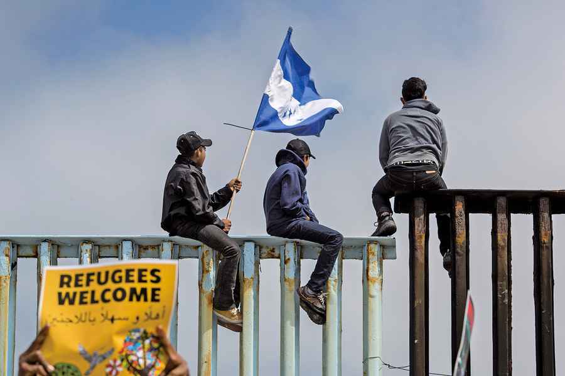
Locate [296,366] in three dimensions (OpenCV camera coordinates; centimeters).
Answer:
(14, 182, 1720)

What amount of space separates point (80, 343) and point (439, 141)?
5646 millimetres

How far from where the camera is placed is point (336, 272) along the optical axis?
1741cm

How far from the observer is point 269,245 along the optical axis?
1742 centimetres

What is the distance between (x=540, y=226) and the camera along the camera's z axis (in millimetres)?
17281

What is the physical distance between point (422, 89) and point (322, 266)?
2241 millimetres

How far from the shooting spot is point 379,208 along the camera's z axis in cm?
1770

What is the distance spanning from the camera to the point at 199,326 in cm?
1723

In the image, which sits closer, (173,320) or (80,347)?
(80,347)

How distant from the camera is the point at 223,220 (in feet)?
56.5

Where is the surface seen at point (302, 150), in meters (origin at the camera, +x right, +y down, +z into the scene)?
(0.21, -0.39, 17.72)

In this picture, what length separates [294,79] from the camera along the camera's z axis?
19750 mm

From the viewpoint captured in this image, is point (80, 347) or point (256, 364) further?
point (256, 364)

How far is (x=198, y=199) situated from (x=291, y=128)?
108 inches

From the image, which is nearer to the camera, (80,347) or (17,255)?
(80,347)

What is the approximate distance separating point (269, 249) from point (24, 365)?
4.84m

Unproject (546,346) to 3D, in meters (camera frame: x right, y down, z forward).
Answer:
(2.65, 1.59, 17.06)

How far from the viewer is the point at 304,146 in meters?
17.8

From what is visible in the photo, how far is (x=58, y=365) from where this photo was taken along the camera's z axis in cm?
1315

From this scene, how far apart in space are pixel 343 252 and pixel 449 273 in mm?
1146

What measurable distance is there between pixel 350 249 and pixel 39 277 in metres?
3.20
